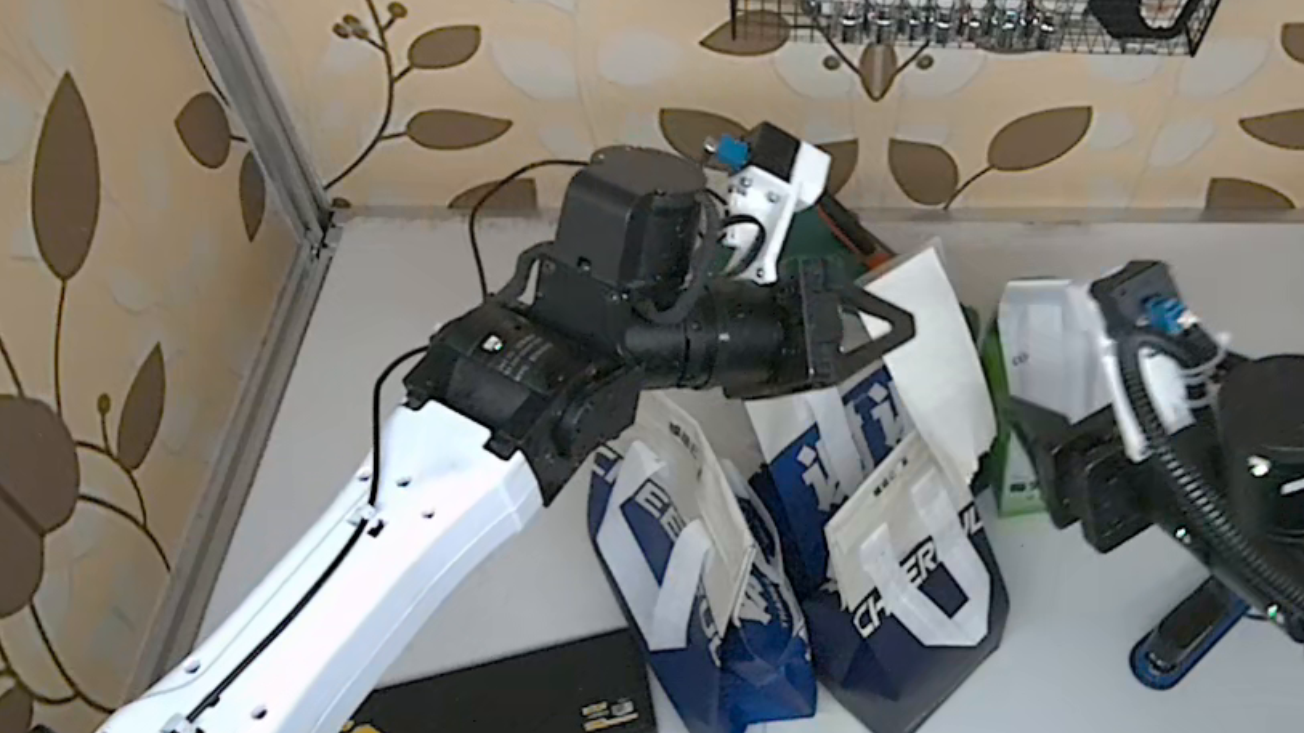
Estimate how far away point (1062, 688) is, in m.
0.91
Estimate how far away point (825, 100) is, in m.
1.14
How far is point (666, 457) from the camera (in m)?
0.78
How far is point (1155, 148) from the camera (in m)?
1.21
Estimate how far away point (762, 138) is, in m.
0.65
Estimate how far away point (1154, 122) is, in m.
1.18
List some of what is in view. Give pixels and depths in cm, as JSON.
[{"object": "blue stapler", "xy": [1163, 658], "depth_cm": 90.9}]
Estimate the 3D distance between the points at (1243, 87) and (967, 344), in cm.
58.1
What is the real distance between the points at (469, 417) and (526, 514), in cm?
4.9
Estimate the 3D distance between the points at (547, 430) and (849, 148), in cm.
75.3
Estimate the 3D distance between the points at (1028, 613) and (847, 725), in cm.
17.4
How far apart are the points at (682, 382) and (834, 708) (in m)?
0.40
